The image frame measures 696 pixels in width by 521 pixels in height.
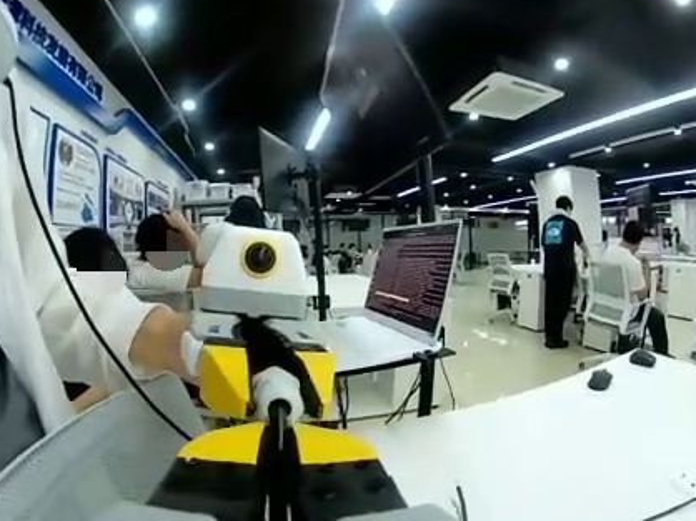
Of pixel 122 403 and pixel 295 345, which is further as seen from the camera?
pixel 122 403

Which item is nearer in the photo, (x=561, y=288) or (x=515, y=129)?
(x=561, y=288)

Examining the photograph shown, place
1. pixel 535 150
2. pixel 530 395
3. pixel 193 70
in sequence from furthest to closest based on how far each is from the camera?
pixel 535 150 > pixel 193 70 > pixel 530 395

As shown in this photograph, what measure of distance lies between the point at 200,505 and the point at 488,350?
12.243ft

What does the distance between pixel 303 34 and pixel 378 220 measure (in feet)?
9.637

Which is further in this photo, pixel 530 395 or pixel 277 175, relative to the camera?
pixel 277 175

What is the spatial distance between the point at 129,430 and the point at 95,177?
7.906ft

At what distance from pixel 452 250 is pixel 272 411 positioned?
59.4 centimetres

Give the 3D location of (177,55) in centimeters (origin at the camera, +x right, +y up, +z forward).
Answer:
(-137.7, 180.2, 239.3)

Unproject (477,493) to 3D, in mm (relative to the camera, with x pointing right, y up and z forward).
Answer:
(203, -326, 401)

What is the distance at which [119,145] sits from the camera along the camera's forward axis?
2.318 metres

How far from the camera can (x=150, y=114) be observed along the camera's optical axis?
2.959m

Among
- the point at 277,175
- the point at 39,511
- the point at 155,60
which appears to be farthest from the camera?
the point at 155,60

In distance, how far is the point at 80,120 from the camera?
170.8cm

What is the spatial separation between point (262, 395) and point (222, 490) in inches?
2.35

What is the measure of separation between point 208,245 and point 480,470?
0.514 meters

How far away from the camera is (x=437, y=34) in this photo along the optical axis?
231.8 cm

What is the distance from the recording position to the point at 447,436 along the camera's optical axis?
57.6 centimetres

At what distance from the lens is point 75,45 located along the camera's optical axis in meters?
1.560

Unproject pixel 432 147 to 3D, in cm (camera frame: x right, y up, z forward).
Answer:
(14.7, 18.9, 56.2)

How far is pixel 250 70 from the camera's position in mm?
2887

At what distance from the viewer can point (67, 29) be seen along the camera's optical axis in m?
1.425

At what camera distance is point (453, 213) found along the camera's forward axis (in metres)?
5.540
